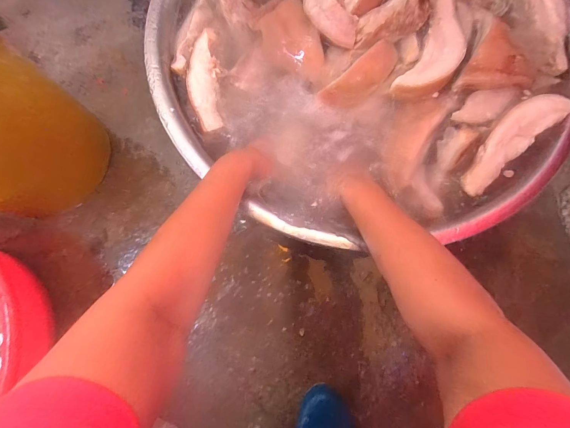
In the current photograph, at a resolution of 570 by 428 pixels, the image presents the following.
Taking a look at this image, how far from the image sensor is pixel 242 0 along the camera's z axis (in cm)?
45.3

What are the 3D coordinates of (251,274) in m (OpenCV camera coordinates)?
(-0.064, 0.115, 0.550)

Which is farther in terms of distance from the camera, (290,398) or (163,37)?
(290,398)

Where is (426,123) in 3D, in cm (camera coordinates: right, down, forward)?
(20.6, -13.1, 41.2)

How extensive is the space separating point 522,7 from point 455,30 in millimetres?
117

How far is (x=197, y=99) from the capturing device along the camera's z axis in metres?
0.437

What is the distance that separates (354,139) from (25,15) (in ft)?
2.600

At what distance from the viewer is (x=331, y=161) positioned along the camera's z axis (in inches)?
15.37

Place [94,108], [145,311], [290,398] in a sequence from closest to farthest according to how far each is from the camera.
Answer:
[145,311] → [290,398] → [94,108]

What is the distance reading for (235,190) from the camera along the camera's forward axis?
1.072 ft

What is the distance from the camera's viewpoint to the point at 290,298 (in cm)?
54.2

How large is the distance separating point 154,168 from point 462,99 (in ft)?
1.878

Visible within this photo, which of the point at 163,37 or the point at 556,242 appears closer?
the point at 163,37

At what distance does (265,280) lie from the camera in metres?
0.547

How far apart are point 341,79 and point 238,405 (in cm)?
56.3

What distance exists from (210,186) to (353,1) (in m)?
0.360

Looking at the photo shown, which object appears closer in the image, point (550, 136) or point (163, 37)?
point (550, 136)

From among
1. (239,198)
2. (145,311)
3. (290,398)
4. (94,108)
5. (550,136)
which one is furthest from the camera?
(94,108)

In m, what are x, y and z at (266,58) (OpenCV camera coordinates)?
(-0.030, -0.250, 0.455)

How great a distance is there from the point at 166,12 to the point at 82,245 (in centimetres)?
45.2

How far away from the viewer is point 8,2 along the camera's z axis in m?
0.635

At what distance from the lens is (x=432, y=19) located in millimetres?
435

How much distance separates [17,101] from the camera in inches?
15.26
